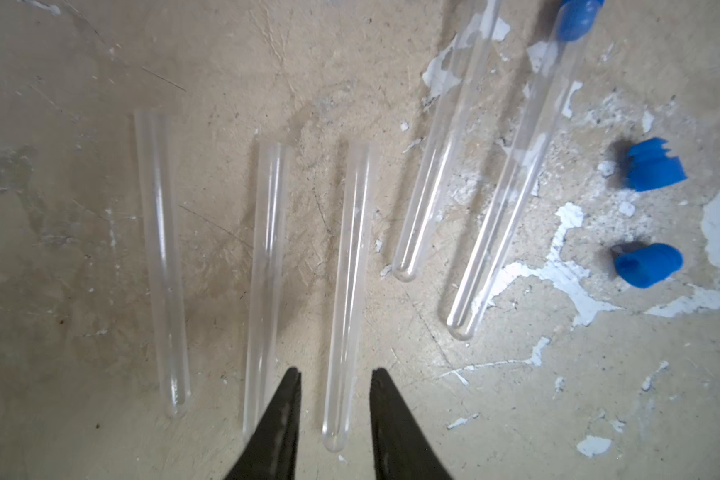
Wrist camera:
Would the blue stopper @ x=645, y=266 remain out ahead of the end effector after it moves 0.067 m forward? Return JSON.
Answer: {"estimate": false}
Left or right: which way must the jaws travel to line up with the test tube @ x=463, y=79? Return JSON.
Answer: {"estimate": "right"}
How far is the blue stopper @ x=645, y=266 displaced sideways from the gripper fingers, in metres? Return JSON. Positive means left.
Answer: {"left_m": -0.14}
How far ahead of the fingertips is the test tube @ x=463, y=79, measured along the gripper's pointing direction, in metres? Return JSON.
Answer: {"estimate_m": 0.09}
